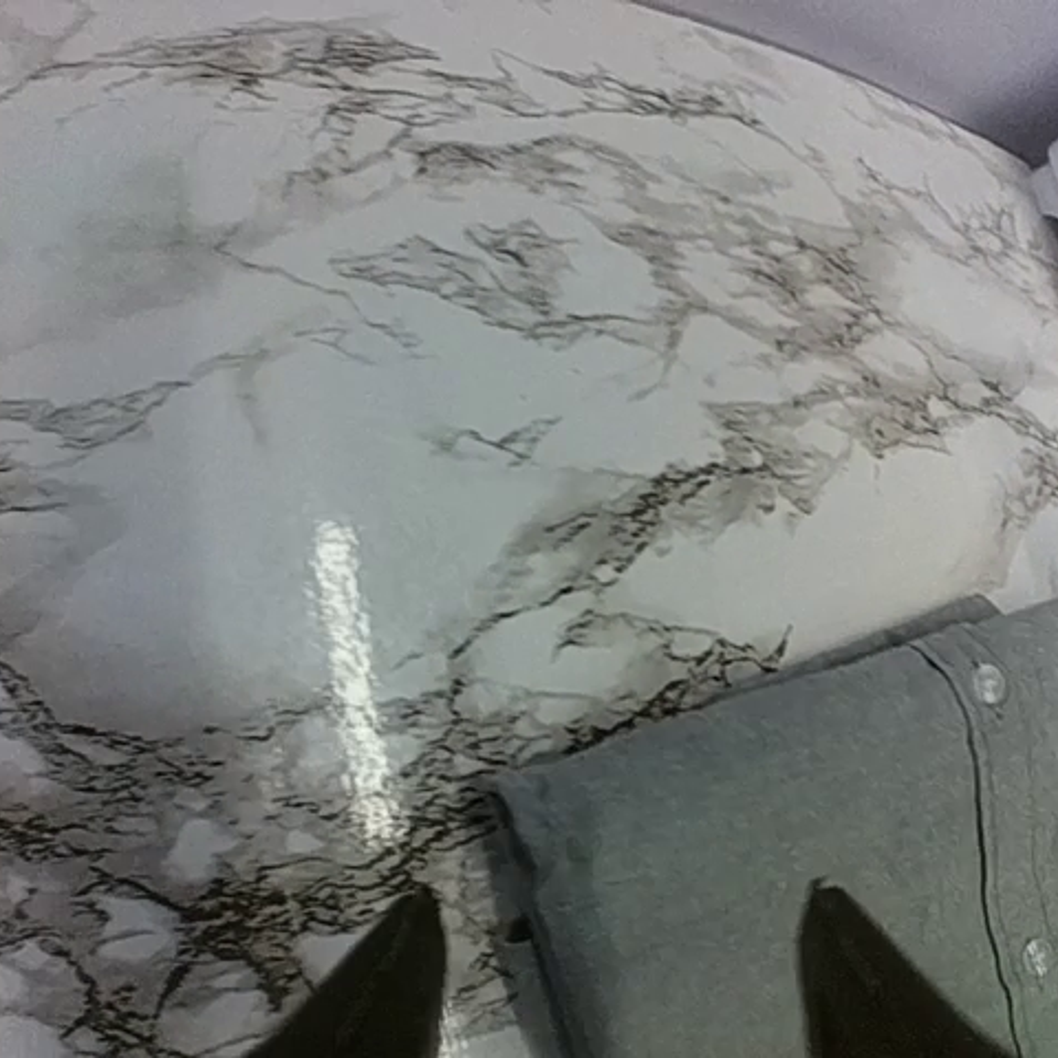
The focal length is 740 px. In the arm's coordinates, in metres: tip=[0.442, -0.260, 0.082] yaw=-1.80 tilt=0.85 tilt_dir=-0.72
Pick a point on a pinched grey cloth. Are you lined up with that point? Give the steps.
Pinched grey cloth: pixel (951, 776)
Where the gripper would land if lowered vertically: (471, 866)
Gap right in the picture ≈ 0.124 m
Gap up in the picture ≈ 0.015 m
Picture right, in the arm's axes = (cos(yaw), sin(yaw)) = (cos(-1.80), sin(-1.80)) = (-0.227, -0.974)
Picture up, in the arm's axes = (-sin(yaw), cos(yaw)) = (0.974, -0.227)
Move = gap right × picture right + gap up × picture up = 0.124 × (-0.227, -0.974) + 0.015 × (0.974, -0.227) = (-0.014, -0.124) m
Target = tip + move = (0.442, -0.260) + (-0.014, -0.124) = (0.428, -0.384) m
Length of the move = √((-0.014)² + (-0.124)²) = 0.125 m
Lined up (within 0.02 m)? 0.125 ≥ 0.02, so no
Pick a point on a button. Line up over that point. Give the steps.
Button: pixel (990, 684)
Where the gripper would land if lowered vertically: (471, 866)
Gap right in the picture ≈ 0.144 m
Gap up in the picture ≈ 0.041 m
Picture right, in the arm's axes = (cos(yaw), sin(yaw)) = (cos(-1.80), sin(-1.80)) = (-0.227, -0.974)
Picture up, in the arm's axes = (-sin(yaw), cos(yaw)) = (0.974, -0.227)
Move = gap right × picture right + gap up × picture up = 0.144 × (-0.227, -0.974) + 0.041 × (0.974, -0.227) = (0.007, -0.150) m
Target = tip + move = (0.442, -0.260) + (0.007, -0.150) = (0.449, -0.410) m
Length of the move = √(0.007² + (-0.150)²) = 0.150 m
Already lined up (within 0.02 m)? 0.150 ≥ 0.02, so no
